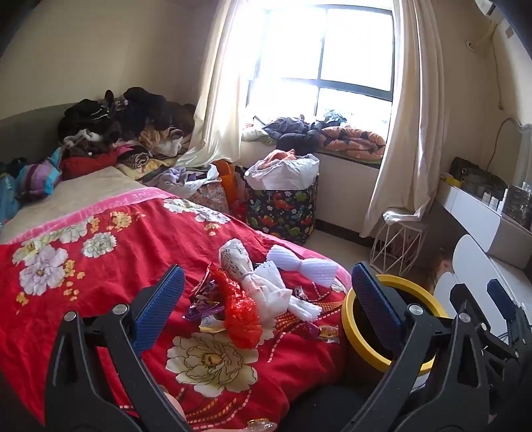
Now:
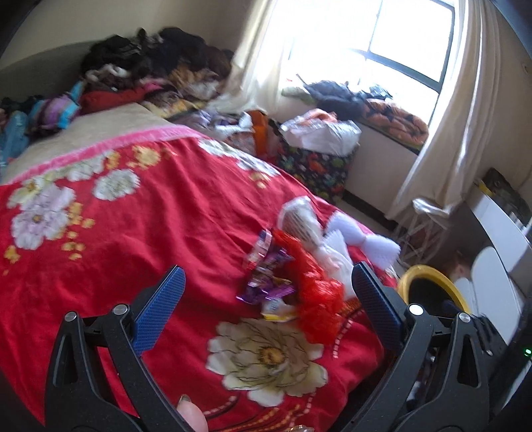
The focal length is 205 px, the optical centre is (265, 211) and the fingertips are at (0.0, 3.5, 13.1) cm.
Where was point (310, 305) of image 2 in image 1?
[228, 318]
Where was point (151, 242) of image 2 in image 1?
[126, 285]
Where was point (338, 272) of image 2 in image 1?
[259, 293]
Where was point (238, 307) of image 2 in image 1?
[186, 325]
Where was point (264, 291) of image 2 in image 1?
[200, 311]
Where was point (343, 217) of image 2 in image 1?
[278, 248]
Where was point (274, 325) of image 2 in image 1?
[213, 336]
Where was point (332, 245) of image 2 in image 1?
[261, 273]
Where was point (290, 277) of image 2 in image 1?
[219, 300]
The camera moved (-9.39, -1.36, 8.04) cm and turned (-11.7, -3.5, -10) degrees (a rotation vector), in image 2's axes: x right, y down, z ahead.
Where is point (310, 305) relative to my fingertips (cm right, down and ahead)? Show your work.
Match in image 1: (228, 318)
Lens distortion: too large to triangulate
Depth ≈ 17.6 cm
Right of the camera ≈ 4.2 cm
Down from the camera ≈ 8.9 cm
From the fingertips = (right, down, depth) − fingertips = (4.2, 8.9, 17.6) − (0.0, 3.5, 13.1) = (4.2, 5.4, 4.5) cm
Would closing now pinch that exact spot? no
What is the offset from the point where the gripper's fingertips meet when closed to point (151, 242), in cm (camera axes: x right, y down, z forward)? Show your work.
Match in image 1: (126, 285)
Lens distortion: too large to triangulate
Depth ≈ 24.7 cm
Right of the camera ≈ -15.7 cm
Down from the camera ≈ 4.2 cm
From the fingertips = (right, down, depth) − fingertips = (-15.7, 4.2, 24.7) − (0.0, 3.5, 13.1) = (-15.7, 0.7, 11.6) cm
Would closing now pinch that exact spot? no
